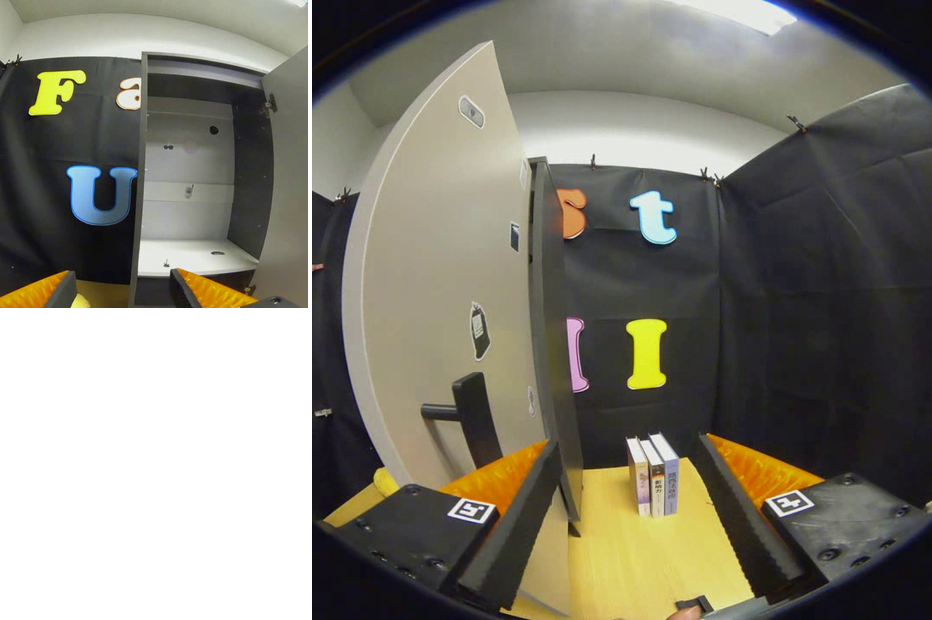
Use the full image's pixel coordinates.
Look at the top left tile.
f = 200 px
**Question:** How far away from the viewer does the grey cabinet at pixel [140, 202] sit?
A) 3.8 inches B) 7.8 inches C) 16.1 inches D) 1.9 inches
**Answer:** C) 16.1 inches

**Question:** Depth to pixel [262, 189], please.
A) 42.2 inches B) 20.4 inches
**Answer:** B) 20.4 inches

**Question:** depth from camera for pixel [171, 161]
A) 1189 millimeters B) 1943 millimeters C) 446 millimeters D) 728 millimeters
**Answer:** D) 728 millimeters

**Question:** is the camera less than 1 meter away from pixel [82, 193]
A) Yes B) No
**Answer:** A) Yes

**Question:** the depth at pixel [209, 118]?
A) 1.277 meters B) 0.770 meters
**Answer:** B) 0.770 meters

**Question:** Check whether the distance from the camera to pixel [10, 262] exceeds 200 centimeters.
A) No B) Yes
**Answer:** A) No

